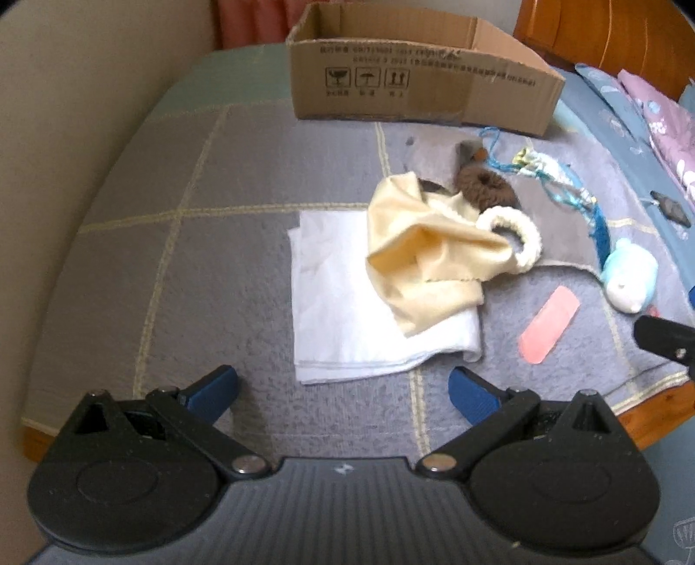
Compute the depth of the surface at column 594, row 363 in camera coordinates. Report lengths in cm. Answer: approximately 15.5 centimeters
What's the z-distance of the surface at column 534, row 349 from the camera? Report lengths in cm. Answer: approximately 16.0 centimeters
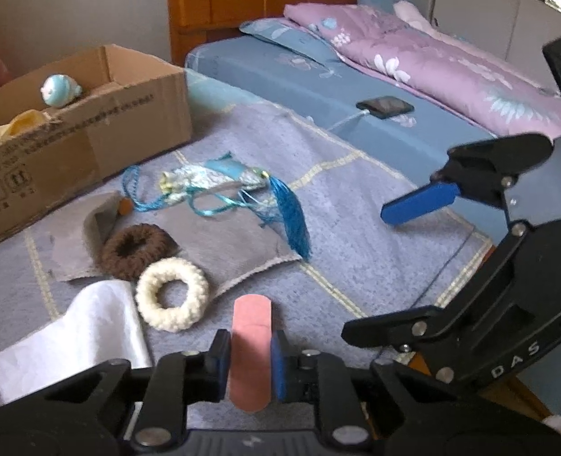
Compute the depth of the surface at column 421, row 197 in camera coordinates. Report lengths in cm. Answer: approximately 21.3 centimeters
What's the z-distance of the surface at column 348, row 216 from the camera? Report lengths in cm. Answer: approximately 25.2 centimeters
